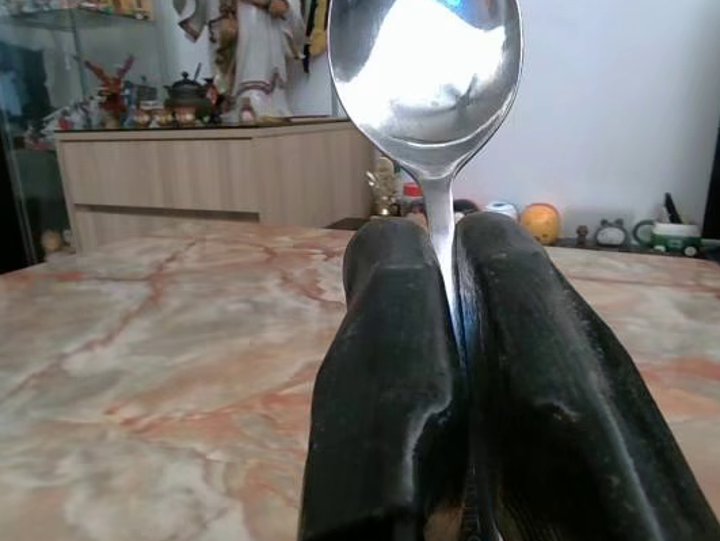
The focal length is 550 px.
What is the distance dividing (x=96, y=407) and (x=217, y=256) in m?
0.42

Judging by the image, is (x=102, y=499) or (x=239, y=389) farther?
(x=239, y=389)

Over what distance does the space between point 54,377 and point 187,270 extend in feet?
0.99

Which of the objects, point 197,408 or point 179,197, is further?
point 179,197

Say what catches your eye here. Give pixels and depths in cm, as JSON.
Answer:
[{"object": "spoon", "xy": [426, 39], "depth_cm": 10.6}, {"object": "tabletop", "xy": [109, 391], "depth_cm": 42.4}]

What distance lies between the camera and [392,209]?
4.975 feet

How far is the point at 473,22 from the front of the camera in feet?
0.35

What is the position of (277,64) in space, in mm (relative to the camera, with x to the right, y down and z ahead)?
(-228, -564, 1467)

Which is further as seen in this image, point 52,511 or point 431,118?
point 52,511

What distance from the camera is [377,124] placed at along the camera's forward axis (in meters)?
0.11

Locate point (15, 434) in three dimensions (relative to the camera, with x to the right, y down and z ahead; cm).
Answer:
(-23.2, 11.0, 37.1)

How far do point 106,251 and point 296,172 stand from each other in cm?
48.0

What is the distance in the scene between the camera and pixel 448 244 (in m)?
0.11

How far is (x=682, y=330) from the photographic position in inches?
19.69

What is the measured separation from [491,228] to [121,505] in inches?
11.47

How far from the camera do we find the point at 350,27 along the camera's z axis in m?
0.11

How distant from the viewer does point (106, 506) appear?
301mm

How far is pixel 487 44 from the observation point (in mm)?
107
